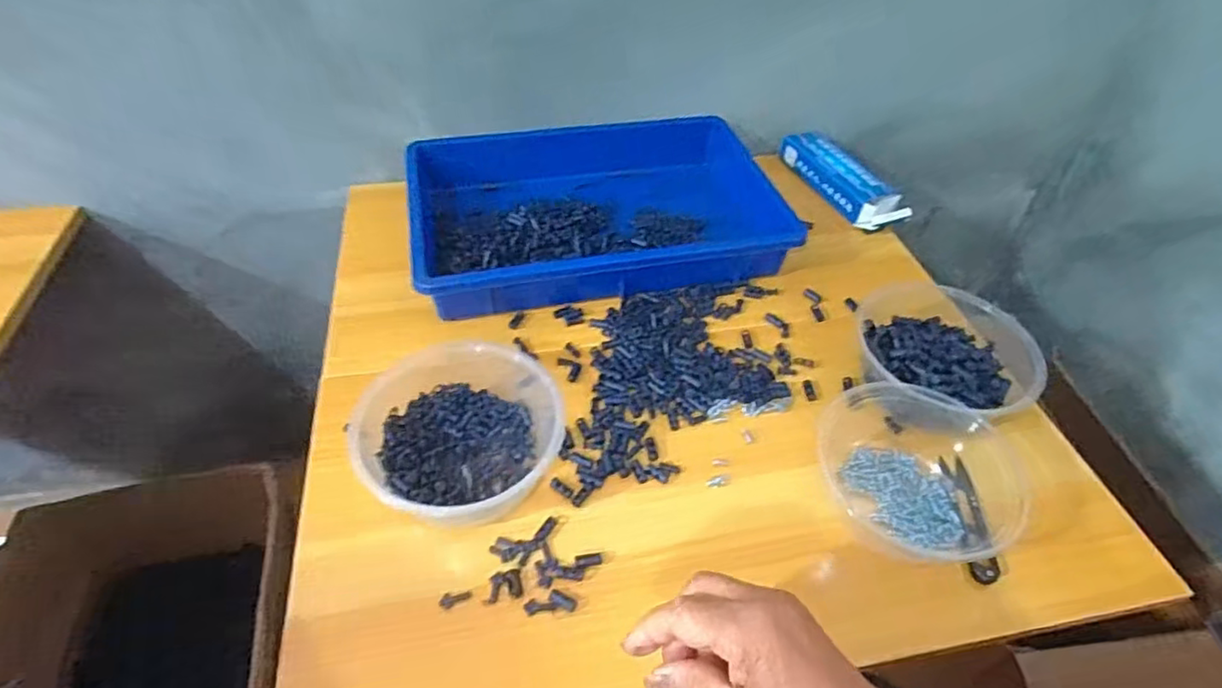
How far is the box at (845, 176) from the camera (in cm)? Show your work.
Edges: (785, 137), (894, 223)
Real size across the line of sight ≈ 16.2 cm
Size in pixels = √((894 - 785)² + (223 - 137)²) = 139 px
Focal length ≈ 640 px
Depth = focal length · real size / size in pixels = 640 · 16.2 / 139 = 74.6 cm
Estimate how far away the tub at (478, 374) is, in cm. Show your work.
Edges: (347, 431), (566, 431)
Real size across the line of sight ≈ 15.9 cm
Size in pixels = 566 - 347 = 219 px
Depth = focal length · real size / size in pixels = 640 · 15.9 / 219 = 46.5 cm
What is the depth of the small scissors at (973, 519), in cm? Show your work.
Edges: (954, 455), (993, 583)
Real size across the line of sight ≈ 9.7 cm
Size in pixels = √((993 - 954)² + (583 - 455)²) = 134 px
Depth = focal length · real size / size in pixels = 640 · 9.7 / 134 = 46.3 cm
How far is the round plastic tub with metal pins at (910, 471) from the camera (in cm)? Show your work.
Edges: (822, 468), (1025, 470)
Real size across the line of sight ≈ 14.9 cm
Size in pixels = √((1025 - 822)² + (470 - 468)²) = 203 px
Depth = focal length · real size / size in pixels = 640 · 14.9 / 203 = 47.0 cm
